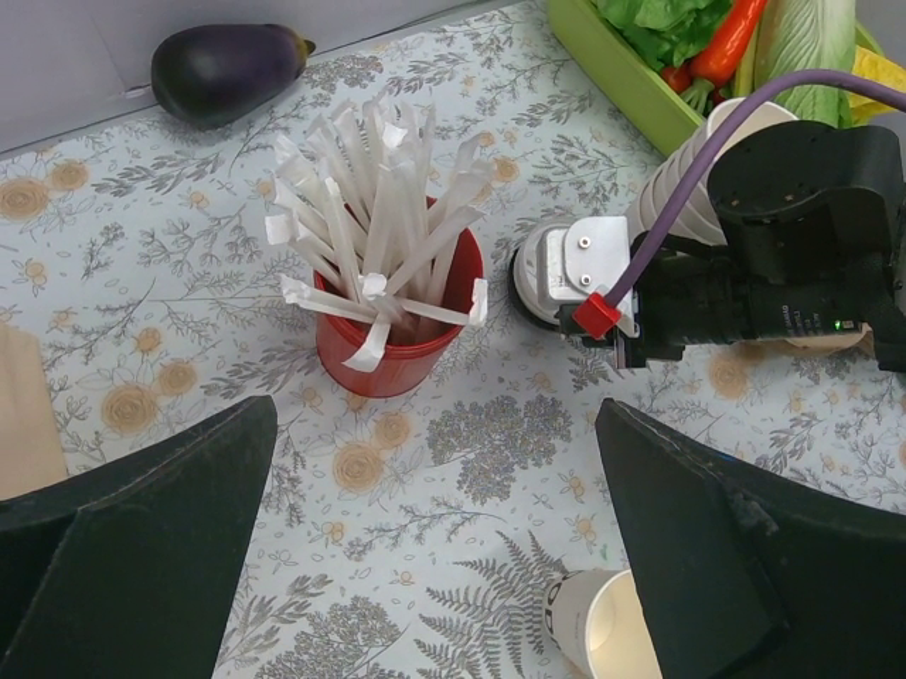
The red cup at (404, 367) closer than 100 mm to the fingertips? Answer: no
